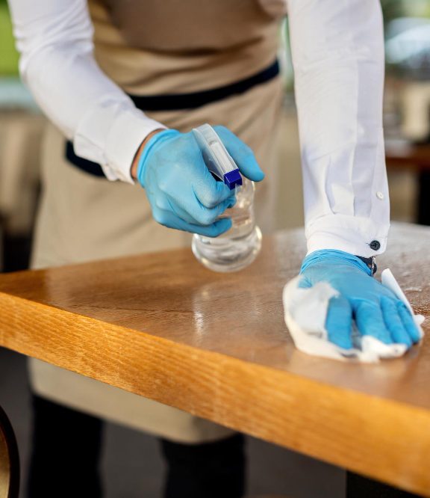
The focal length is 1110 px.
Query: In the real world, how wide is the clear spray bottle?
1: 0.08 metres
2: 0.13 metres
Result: 1: 0.08 metres
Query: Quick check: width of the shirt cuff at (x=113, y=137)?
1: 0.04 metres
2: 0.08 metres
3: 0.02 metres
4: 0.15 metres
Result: 2: 0.08 metres
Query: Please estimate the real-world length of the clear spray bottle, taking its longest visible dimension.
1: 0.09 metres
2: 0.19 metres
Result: 2: 0.19 metres
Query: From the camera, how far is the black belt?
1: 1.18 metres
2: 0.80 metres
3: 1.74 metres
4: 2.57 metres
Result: 3: 1.74 metres
